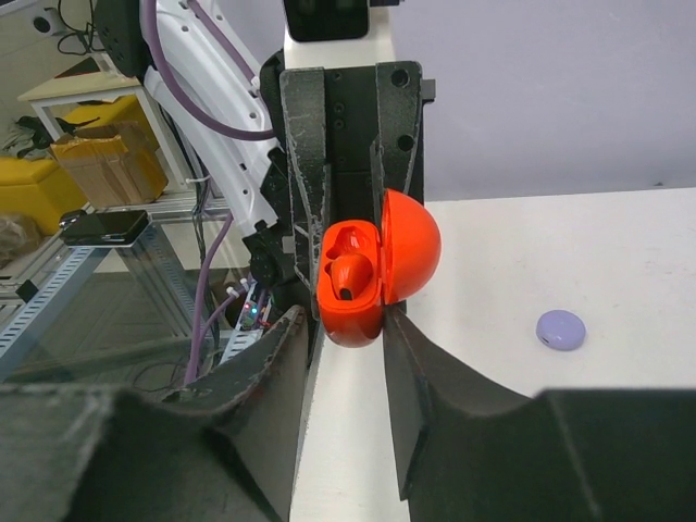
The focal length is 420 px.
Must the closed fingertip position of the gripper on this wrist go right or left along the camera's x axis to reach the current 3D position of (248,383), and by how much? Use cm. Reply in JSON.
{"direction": "left", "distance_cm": 1.8}

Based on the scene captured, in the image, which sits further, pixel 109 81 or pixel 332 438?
pixel 109 81

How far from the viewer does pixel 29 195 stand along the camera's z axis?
215.9 centimetres

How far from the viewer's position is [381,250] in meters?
0.14

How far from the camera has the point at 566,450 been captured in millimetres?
33

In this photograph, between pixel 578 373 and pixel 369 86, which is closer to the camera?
pixel 369 86

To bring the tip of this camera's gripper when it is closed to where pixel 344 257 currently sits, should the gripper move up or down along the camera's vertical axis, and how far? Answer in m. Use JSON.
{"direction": "up", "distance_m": 0.020}

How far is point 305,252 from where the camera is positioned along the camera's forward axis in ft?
0.73

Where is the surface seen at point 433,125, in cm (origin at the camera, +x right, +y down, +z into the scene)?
(14.1, -23.4, 71.3)

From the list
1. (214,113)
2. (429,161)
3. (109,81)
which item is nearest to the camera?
(214,113)

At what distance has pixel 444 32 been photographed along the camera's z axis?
61.6 centimetres

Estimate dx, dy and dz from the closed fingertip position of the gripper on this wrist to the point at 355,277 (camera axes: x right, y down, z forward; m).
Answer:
(0.003, -0.013, -0.019)

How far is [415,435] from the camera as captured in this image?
80 millimetres

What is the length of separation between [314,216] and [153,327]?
36.94 inches

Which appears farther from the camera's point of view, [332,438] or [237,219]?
[237,219]

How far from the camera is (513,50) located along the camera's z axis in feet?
2.04

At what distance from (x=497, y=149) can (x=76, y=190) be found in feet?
7.84

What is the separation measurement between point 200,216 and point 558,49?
0.66m

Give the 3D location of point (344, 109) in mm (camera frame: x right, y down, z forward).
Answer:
(-3, -77, 210)

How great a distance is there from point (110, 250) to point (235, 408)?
32.67 inches

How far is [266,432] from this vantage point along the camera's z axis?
2.97 inches

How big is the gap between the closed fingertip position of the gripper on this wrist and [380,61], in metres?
0.14

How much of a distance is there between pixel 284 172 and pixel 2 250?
8.304 ft

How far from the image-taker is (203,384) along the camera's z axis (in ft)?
0.26

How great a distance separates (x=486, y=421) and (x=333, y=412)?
1.408ft

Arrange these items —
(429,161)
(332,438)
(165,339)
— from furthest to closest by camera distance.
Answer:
(165,339)
(429,161)
(332,438)

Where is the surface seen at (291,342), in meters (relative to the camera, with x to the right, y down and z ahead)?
(-0.015, 0.020, 0.108)
